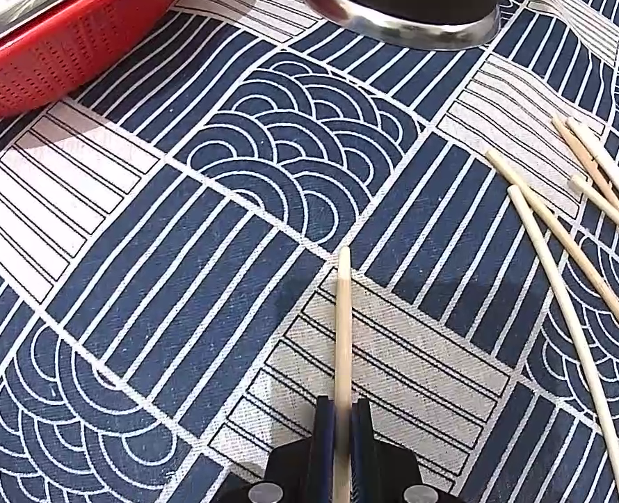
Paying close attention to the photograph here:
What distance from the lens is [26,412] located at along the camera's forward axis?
11.8cm

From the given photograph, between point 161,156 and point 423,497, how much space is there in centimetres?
14.5

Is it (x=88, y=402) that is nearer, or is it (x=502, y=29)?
(x=88, y=402)

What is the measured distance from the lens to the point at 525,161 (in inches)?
6.62

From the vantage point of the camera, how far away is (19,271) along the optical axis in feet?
0.450

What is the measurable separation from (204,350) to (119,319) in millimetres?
32

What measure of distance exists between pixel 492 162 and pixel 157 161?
134mm

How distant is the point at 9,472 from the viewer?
0.108 meters

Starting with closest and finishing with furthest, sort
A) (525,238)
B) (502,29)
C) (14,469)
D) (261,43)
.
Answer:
1. (14,469)
2. (525,238)
3. (261,43)
4. (502,29)

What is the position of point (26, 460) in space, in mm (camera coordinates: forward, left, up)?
(111, 100, -68)

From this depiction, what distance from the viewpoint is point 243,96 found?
170 mm

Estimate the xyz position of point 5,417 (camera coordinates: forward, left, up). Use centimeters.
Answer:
(11.6, 11.0, -5.4)

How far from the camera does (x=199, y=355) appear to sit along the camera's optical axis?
0.130m

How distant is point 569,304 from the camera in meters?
0.139

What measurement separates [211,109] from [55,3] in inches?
3.13

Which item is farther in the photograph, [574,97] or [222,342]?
[574,97]

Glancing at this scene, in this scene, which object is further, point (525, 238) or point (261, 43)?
point (261, 43)

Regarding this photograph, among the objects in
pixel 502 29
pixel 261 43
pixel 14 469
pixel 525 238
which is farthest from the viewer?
pixel 502 29

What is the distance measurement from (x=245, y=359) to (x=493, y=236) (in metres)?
0.101

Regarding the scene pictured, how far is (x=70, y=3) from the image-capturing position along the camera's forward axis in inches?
4.30

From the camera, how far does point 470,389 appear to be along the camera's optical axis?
130mm

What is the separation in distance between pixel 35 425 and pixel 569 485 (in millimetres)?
192

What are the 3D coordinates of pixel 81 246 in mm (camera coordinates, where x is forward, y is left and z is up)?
(142, 84, 4)
